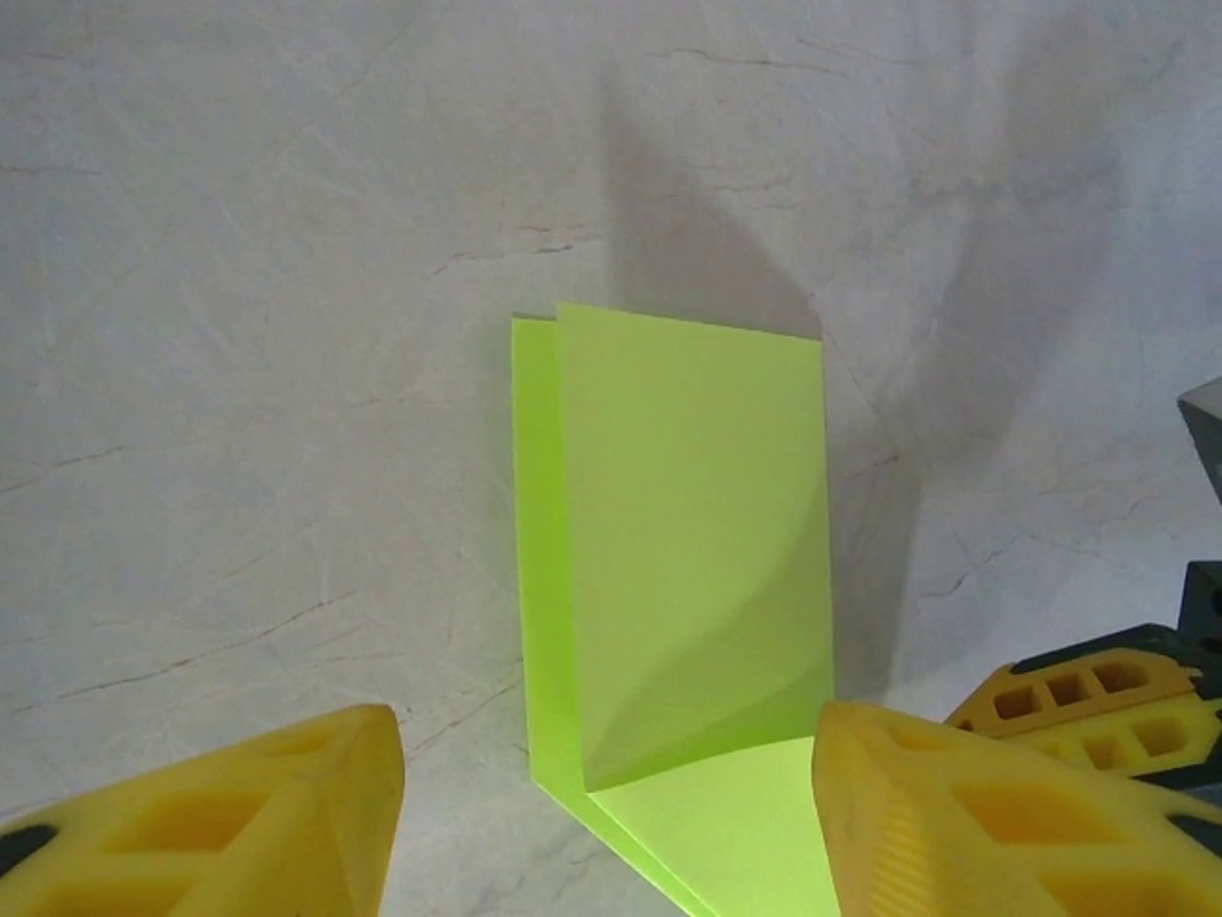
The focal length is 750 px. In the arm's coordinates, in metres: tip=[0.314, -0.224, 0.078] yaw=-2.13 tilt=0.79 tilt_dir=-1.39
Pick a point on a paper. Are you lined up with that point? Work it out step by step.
Paper: at (673, 449)
Spot straight below the gripper: (418, 662)
Gap right in the picture ≈ 0.054 m
Gap up in the picture ≈ 0.041 m
Picture right, in the arm's axes = (cos(yaw), sin(yaw)) = (cos(-2.13), sin(-2.13)) = (-0.531, -0.848)
Picture up, in the arm's axes = (-sin(yaw), cos(yaw)) = (0.848, -0.531)
Move = gap right × picture right + gap up × picture up = 0.054 × (-0.531, -0.848) + 0.041 × (0.848, -0.531) = (0.006, -0.068) m
Target = tip + move = (0.314, -0.224) + (0.006, -0.068) = (0.320, -0.292) m
Length of the move = √(0.006² + (-0.068)²) = 0.068 m
Lined up (within 0.02 m)? 0.068 ≥ 0.02, so no
